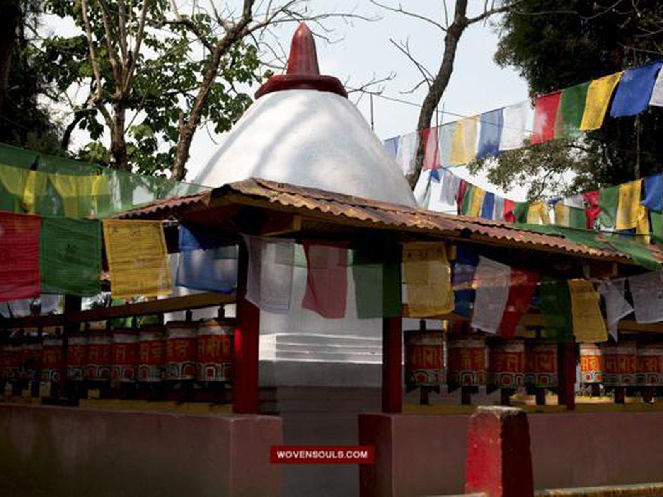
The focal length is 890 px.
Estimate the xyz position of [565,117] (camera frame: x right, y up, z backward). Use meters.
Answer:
(3.66, 2.05, -13.95)

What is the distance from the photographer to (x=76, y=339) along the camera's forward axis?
8.79 meters

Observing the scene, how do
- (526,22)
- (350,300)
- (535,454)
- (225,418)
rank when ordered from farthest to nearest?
(526,22)
(350,300)
(535,454)
(225,418)

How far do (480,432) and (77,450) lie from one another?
186 inches

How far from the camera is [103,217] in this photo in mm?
8547

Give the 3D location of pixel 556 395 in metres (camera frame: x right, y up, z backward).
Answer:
(2.75, -1.80, -10.91)

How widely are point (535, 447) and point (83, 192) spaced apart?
5282 millimetres

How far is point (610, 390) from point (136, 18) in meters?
11.7

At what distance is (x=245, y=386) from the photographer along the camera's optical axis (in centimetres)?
685

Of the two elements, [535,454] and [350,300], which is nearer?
[535,454]

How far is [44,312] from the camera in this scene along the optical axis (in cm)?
1038

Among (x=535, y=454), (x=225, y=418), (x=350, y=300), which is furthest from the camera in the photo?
(x=350, y=300)

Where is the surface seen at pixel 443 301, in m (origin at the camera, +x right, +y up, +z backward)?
(0.99, -0.47, -7.88)

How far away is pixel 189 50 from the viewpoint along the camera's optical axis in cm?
1839

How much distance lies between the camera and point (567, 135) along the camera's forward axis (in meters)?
14.0

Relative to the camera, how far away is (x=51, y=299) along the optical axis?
9025 mm

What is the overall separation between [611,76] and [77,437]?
372 inches

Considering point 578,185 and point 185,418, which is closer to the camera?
point 185,418

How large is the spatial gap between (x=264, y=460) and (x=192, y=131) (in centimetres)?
951

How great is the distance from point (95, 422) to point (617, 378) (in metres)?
6.02

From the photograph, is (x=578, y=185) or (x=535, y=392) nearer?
(x=535, y=392)

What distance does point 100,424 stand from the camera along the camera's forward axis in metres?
7.83

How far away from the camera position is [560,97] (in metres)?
14.0
